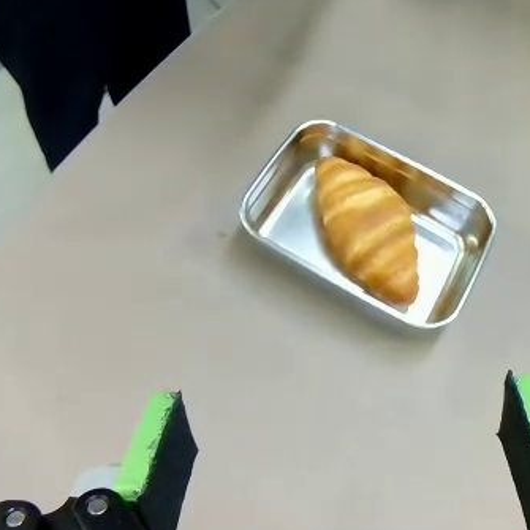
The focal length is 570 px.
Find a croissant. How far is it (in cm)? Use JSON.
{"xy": [367, 228], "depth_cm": 45.0}
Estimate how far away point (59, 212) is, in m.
0.47
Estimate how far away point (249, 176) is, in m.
0.51
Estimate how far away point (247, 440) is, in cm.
40.5
